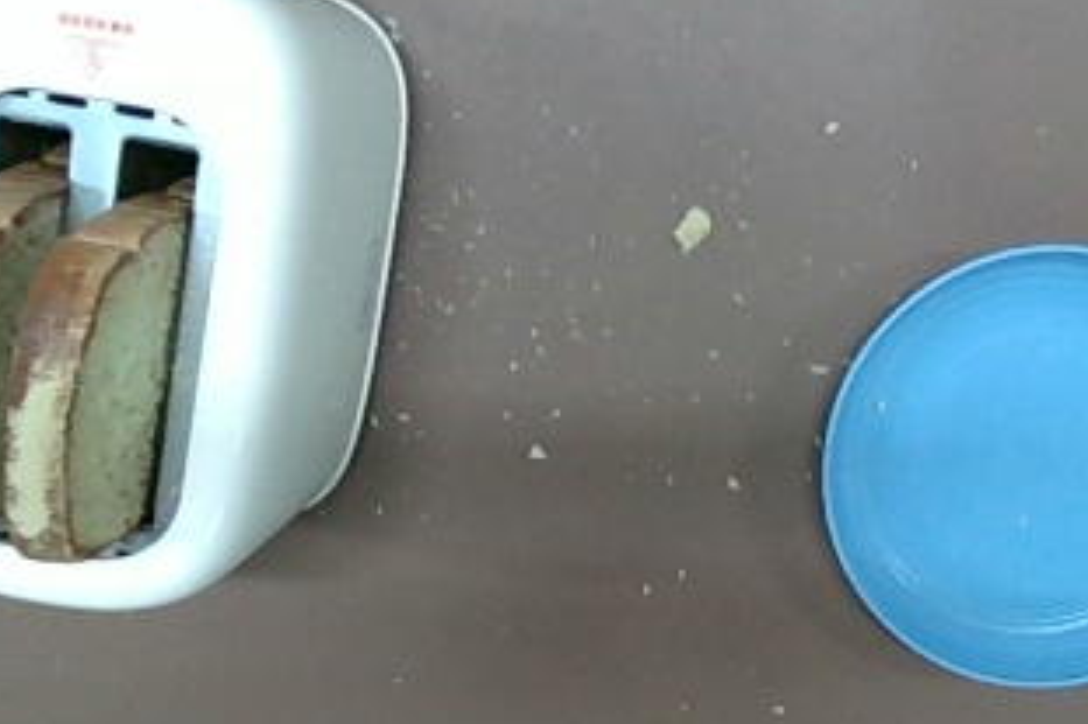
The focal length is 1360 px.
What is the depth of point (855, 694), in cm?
62.8
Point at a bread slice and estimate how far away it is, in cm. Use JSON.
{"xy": [89, 379], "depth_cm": 38.7}
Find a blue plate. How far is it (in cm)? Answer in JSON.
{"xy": [1044, 438], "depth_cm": 60.9}
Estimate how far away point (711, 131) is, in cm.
59.5
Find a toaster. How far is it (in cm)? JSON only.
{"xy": [152, 64], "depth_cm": 42.8}
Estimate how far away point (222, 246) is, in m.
0.436
